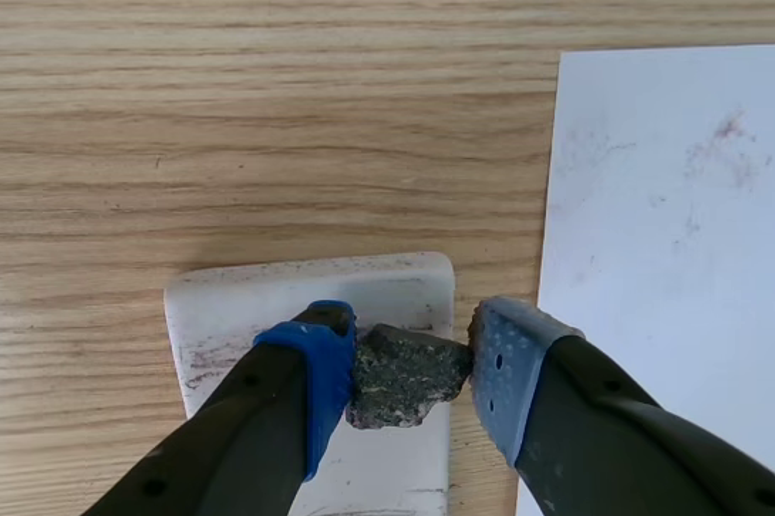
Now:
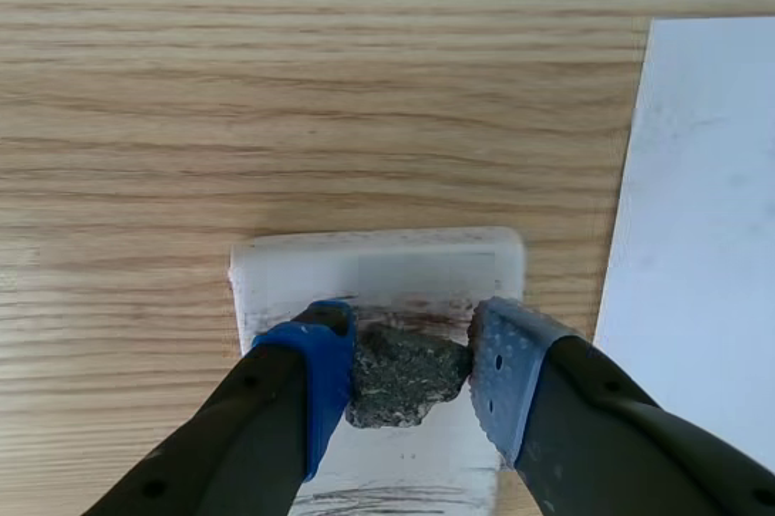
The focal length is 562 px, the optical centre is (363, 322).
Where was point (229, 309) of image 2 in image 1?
[167, 343]
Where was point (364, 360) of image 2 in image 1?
moved
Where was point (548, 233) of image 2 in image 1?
[479, 256]
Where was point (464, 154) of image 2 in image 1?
[392, 183]
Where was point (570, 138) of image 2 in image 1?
[494, 165]
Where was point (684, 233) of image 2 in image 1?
[610, 252]
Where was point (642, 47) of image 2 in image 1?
[553, 78]
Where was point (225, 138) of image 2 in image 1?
[155, 175]
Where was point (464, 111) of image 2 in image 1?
[389, 142]
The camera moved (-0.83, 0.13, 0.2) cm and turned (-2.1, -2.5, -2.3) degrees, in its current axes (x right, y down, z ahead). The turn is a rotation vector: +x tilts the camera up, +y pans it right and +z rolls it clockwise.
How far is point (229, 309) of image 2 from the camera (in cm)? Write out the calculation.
Match in image 1: (167, 343)
Lens distortion: small
Without the rotation = (167, 343) rotated by (2.1, 2.5, 2.3) degrees = (194, 315)
Disparity in x = 194 - 229 = -35 px
Pixels from centre = 194 - 363 = -169 px
Depth = (focal length * move right - pixels from centre * move ahead) / disparity = (562 * (-0.83) - (-169) * 0.2) / (-35) = (-466.46 - (-33.8)) / (-35) = -432.66 / (-35) = 12.4 cm
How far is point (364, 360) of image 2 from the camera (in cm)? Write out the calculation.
Match in image 1: it moved, so can't triangulate
Estimated depth ≈ 12.9 cm
